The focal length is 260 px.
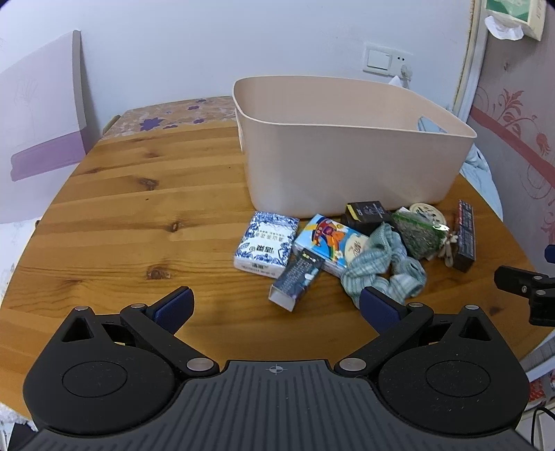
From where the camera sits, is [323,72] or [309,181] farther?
[323,72]

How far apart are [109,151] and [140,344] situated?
1.597 ft

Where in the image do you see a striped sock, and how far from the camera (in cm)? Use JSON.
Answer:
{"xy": [382, 271], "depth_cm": 20.2}

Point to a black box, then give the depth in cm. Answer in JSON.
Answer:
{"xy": [368, 213], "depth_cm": 25.7}

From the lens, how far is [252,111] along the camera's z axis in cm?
36.4

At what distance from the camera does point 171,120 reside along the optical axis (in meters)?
0.508

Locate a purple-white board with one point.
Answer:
(42, 146)

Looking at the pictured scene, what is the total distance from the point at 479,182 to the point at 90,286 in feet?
2.663

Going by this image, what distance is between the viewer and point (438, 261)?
0.831 ft

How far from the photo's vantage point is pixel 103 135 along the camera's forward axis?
0.484 metres

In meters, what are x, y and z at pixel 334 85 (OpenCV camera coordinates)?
(0.091, -0.226, 0.358)

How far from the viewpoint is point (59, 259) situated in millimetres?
235

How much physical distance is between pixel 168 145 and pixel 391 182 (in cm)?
37.3

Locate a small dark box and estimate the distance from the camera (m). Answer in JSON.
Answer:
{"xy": [295, 279], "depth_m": 0.209}

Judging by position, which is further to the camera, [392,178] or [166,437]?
[392,178]

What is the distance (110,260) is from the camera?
24.1 cm

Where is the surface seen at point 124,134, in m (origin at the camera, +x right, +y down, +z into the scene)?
(-0.335, -0.205, 0.471)

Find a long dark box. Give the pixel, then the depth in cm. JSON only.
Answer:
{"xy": [465, 234], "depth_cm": 25.2}

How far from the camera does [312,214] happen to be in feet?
0.913

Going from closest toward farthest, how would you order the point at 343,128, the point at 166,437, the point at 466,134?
1. the point at 166,437
2. the point at 343,128
3. the point at 466,134

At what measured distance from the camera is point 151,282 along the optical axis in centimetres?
22.6

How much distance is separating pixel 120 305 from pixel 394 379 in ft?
0.782

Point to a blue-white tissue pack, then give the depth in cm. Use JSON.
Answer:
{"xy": [265, 245], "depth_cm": 23.5}
